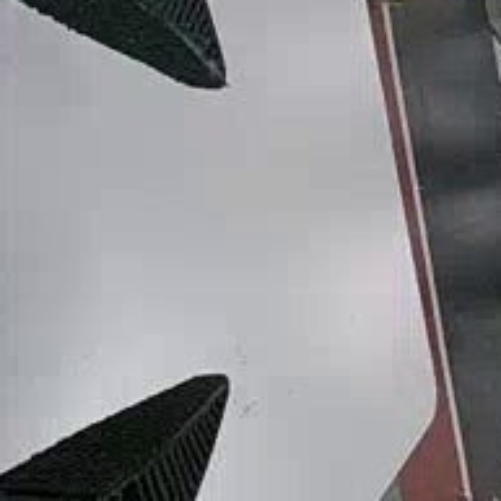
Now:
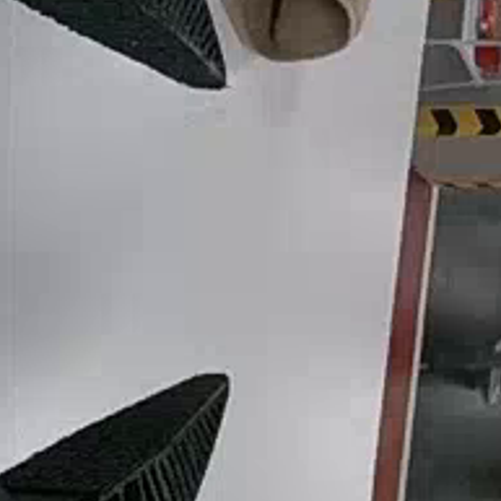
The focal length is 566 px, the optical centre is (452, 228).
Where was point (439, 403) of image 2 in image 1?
[445, 223]
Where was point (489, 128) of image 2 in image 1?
out of view
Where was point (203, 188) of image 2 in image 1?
out of view
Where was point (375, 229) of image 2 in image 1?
out of view
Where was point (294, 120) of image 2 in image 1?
out of view
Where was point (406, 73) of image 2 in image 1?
out of view
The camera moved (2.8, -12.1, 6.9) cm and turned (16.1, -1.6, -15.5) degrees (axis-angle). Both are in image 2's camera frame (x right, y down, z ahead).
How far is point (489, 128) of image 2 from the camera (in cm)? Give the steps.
Same point in image 1: out of view, so can't triangulate
Estimated depth: about 232.6 cm
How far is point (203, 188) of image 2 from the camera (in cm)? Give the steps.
Same point in image 1: out of view, so can't triangulate
Estimated depth: about 31.4 cm
